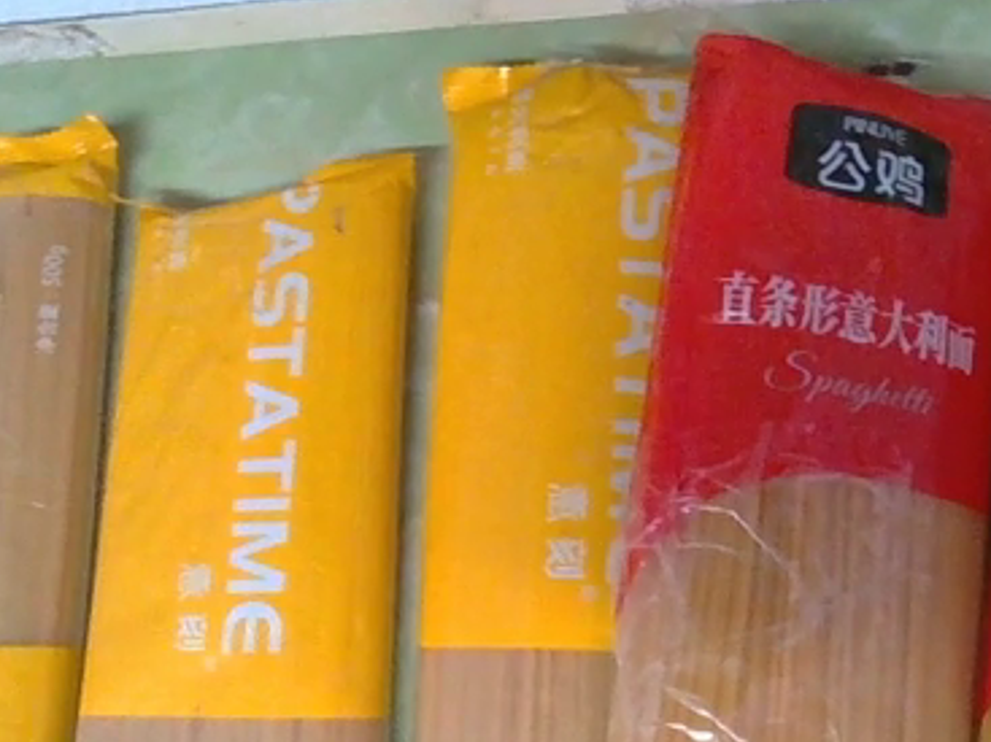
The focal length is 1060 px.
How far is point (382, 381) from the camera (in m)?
0.273
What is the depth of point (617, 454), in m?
0.245
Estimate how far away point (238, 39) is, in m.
0.261
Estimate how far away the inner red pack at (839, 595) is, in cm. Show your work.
Actual size ~ 7.7 cm
Edges: (625, 567), (979, 614)
Apparent size = sqrt((979 - 625)**2 + (614 - 567)**2) = 357 px
Depth = focal length * actual size / apparent size = 1060 * 7.7 / 357 = 22.9 cm
